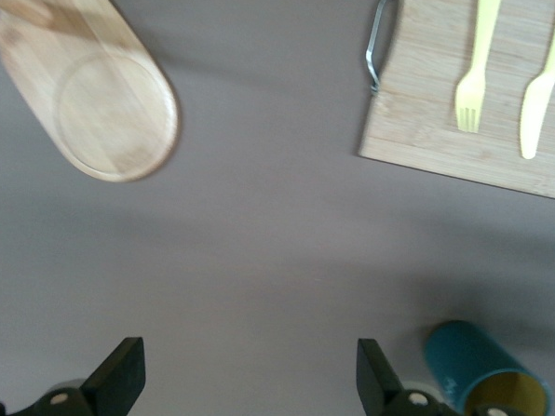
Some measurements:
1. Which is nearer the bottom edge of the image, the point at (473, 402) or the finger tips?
The point at (473, 402)
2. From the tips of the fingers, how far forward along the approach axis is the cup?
16.4 cm
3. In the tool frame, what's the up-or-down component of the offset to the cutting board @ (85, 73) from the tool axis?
Up 19.6 cm
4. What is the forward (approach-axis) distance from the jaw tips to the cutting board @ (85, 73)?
21.9 cm
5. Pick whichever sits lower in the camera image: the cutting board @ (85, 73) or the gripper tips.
The gripper tips
